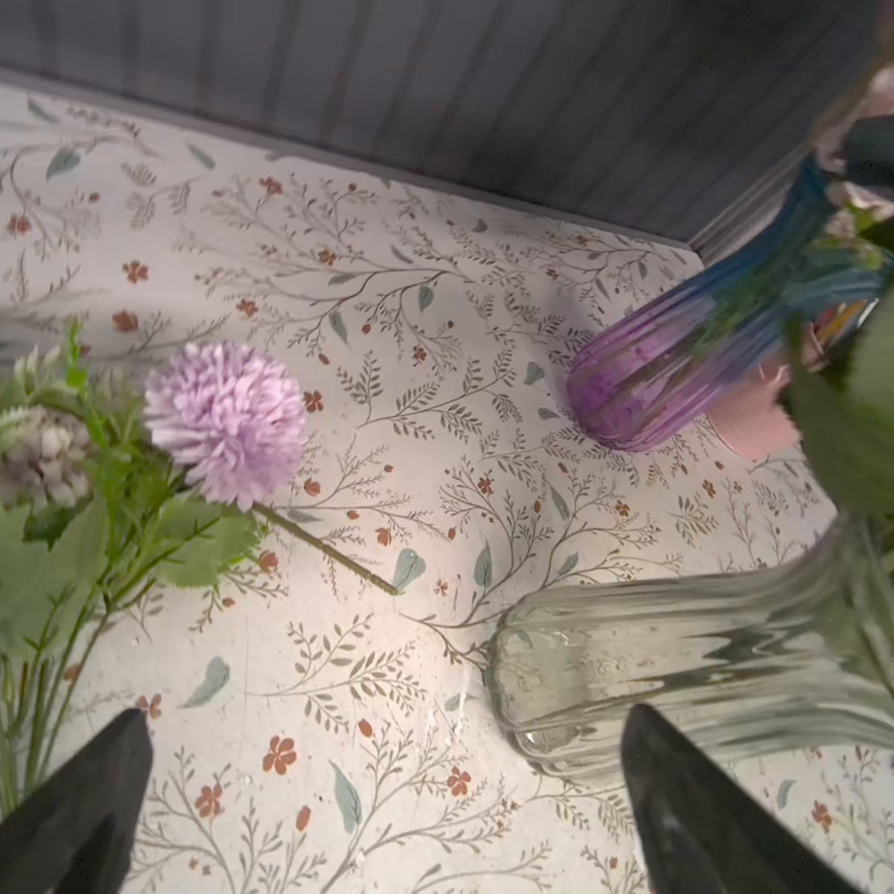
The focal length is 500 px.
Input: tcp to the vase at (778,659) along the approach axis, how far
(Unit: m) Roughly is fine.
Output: Approximately 0.07 m.
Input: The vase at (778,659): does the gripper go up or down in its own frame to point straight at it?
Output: Down.
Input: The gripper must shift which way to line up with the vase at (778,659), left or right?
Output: Right.
